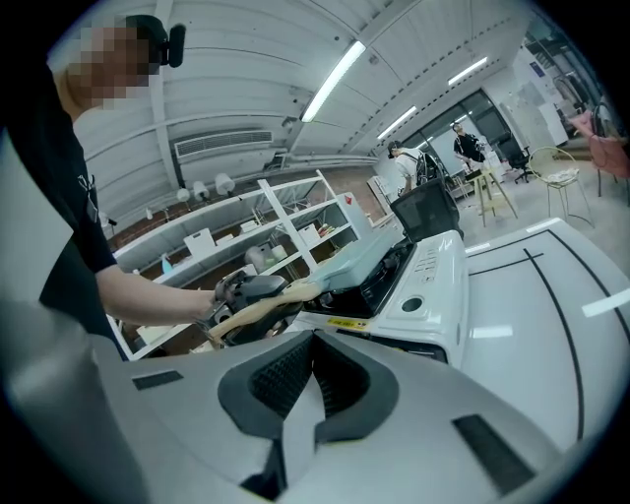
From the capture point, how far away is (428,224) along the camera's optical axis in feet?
3.74

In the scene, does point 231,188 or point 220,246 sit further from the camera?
point 231,188

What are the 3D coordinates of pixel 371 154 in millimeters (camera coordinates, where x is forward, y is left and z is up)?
(4179, -1853, 3429)

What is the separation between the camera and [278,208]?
1.65 m

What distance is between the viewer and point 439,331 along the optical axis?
0.10 meters

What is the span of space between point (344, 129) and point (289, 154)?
1.56 metres

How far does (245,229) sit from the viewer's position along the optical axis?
1371 mm

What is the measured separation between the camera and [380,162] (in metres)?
4.20

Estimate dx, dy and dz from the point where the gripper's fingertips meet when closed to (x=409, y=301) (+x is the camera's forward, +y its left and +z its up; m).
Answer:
(0.049, -0.117, 0.001)

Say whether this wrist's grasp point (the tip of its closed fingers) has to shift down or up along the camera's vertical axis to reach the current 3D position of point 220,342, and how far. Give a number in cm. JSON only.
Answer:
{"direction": "down", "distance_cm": 6.7}

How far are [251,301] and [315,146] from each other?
3.72 metres

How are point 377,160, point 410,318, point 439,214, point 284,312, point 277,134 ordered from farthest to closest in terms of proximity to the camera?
point 377,160, point 277,134, point 439,214, point 284,312, point 410,318

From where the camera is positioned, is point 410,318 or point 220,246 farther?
point 220,246

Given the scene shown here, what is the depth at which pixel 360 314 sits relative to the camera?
19.2 centimetres

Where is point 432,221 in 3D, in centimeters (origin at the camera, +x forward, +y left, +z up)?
(110.7, -103.8, 31.8)

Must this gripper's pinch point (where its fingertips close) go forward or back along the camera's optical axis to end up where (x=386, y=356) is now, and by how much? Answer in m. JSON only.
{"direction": "back", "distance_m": 0.036}

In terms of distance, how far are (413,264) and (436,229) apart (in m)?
1.31

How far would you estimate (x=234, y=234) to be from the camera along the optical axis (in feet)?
6.33

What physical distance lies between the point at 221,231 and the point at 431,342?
2.27m

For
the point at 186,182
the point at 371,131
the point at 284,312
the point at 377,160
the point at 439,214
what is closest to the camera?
the point at 284,312

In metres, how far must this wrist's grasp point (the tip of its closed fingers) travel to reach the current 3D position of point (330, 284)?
0.14

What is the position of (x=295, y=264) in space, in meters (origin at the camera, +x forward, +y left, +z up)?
(2.236, 0.296, -0.099)

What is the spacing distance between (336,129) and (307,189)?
68.72 inches

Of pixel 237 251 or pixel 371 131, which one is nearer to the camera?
pixel 237 251

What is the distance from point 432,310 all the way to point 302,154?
12.043 ft

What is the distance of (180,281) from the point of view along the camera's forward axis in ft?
4.18

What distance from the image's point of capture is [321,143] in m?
2.88
